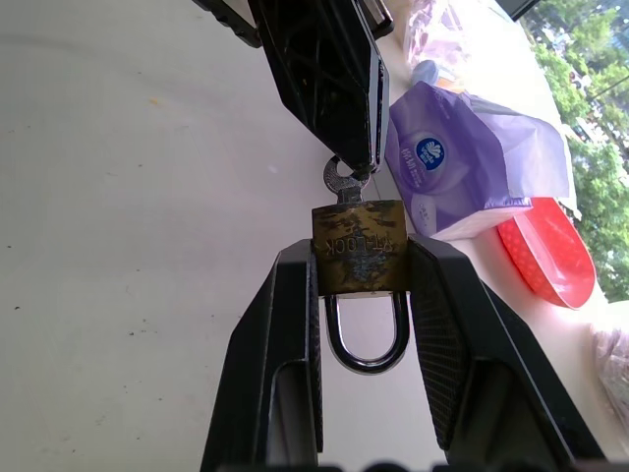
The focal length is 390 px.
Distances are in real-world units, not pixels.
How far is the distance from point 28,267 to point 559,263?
0.464 metres

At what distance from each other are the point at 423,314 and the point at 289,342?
0.107 ft

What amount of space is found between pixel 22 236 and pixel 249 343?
147 mm

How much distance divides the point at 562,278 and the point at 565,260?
21 mm

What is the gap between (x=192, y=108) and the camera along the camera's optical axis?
0.247 meters

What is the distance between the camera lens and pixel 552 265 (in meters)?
0.417

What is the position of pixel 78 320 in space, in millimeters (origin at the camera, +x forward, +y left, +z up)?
(159, 96, -35)

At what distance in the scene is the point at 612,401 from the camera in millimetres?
365

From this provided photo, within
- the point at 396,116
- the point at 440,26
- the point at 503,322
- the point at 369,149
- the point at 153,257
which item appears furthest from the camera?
the point at 440,26

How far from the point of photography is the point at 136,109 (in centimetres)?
22.2

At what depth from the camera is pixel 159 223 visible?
200 millimetres

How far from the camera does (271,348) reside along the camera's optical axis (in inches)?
2.50

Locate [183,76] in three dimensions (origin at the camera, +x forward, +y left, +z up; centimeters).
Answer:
(25.4, 8.4, 10.5)

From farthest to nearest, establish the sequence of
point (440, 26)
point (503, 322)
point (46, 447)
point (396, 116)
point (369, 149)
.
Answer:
point (440, 26)
point (396, 116)
point (46, 447)
point (369, 149)
point (503, 322)

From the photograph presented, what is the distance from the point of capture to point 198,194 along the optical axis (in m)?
0.222

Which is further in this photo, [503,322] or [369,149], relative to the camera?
[369,149]

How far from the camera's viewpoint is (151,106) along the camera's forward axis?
0.751 ft

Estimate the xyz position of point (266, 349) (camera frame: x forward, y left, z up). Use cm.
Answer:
(6.4, 0.7, -1.9)

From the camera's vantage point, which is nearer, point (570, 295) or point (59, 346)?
point (59, 346)

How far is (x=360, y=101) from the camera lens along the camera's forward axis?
10.3cm

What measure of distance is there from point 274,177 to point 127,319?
0.133m

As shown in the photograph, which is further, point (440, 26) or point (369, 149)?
point (440, 26)

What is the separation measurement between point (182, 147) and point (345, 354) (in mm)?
175
